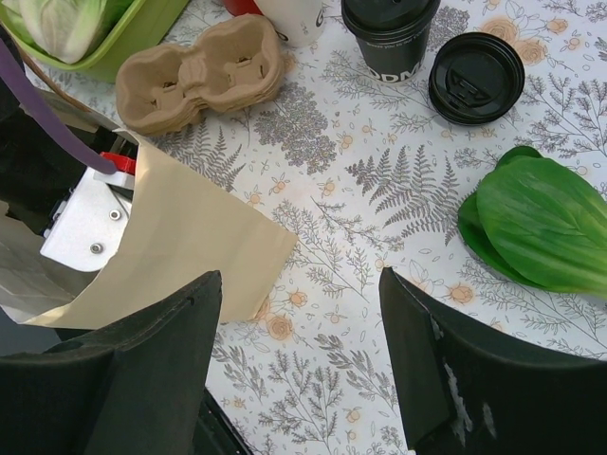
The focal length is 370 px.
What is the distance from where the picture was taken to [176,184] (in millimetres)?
210

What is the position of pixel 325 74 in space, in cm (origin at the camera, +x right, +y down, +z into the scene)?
(2.7, -19.6, 46.3)

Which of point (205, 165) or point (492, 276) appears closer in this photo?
point (492, 276)

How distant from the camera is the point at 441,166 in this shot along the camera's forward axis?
1.324 ft

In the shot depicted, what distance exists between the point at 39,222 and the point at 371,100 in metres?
0.35

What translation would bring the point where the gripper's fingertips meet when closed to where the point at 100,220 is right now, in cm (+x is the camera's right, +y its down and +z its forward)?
(-10.6, -2.5, 4.6)

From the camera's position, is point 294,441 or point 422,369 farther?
point 294,441

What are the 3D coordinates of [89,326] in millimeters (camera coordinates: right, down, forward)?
(-119, 53, 204)

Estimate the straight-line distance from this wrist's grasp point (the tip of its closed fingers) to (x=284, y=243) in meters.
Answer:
0.25

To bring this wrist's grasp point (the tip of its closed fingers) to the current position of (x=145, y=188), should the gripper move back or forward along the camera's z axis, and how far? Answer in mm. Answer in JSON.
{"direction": "forward", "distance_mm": 42}

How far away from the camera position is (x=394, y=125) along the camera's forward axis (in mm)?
427

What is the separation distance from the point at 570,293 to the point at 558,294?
0.04 meters

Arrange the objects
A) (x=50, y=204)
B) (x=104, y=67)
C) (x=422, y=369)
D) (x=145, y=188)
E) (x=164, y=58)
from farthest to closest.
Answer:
(x=104, y=67)
(x=164, y=58)
(x=50, y=204)
(x=145, y=188)
(x=422, y=369)

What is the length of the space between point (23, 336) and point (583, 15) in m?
0.81

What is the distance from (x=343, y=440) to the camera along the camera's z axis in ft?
1.25

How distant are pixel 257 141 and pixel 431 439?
1.401ft

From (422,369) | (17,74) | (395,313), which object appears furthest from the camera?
(17,74)

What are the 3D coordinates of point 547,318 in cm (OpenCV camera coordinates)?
(23.1, 8.3, 35.0)

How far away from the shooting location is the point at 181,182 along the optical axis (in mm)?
214

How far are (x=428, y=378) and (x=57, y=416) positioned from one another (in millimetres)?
78

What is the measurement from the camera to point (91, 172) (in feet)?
0.63

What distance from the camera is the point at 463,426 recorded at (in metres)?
0.07

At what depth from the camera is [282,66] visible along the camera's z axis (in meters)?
0.43

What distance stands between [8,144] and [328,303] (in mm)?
309

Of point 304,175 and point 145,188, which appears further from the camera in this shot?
point 304,175

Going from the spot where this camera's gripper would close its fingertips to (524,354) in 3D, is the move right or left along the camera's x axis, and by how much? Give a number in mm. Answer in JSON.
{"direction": "right", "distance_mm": 42}

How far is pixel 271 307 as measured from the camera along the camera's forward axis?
429 millimetres
